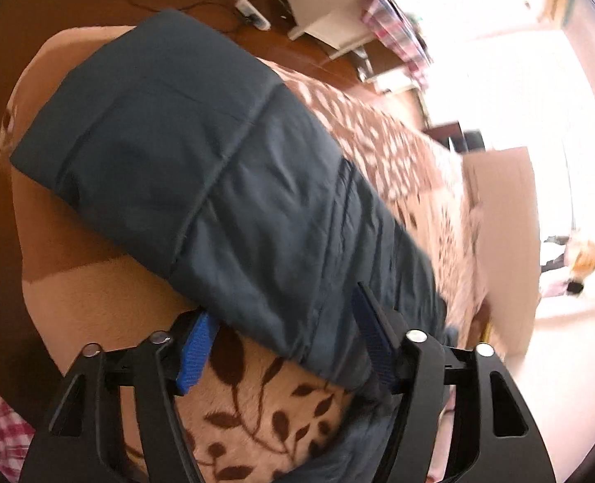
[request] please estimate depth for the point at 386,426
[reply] The point at 386,426 sits about 17.8 cm away.
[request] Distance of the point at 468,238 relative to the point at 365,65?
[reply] About 143.9 cm.
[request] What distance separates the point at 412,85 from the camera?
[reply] The point at 412,85 sits about 158.1 cm away.
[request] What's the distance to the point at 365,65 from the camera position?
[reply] Its depth is about 149.9 cm.
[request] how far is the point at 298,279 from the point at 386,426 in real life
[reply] approx 18.9 cm
